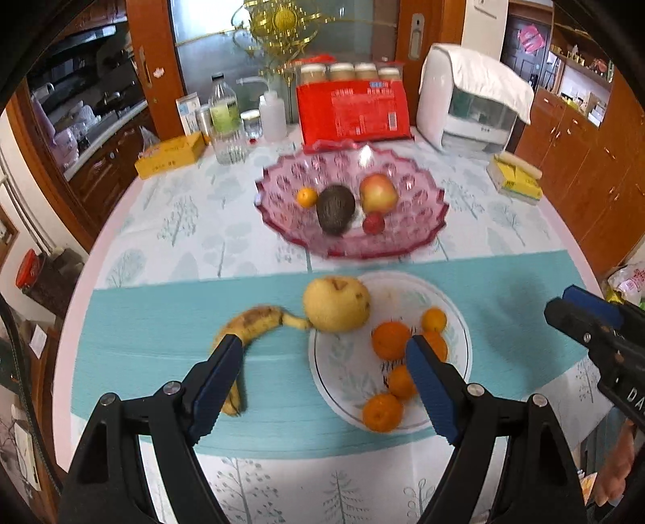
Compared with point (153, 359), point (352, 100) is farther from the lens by nineteen centimetres.
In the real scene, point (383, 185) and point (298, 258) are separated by sixteen centimetres, point to point.
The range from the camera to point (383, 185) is thirty-four centimetres.
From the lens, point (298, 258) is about thirty-four centimetres away.
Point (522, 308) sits twenty-nine centimetres from the camera.
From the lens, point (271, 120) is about fifty-one centimetres away.
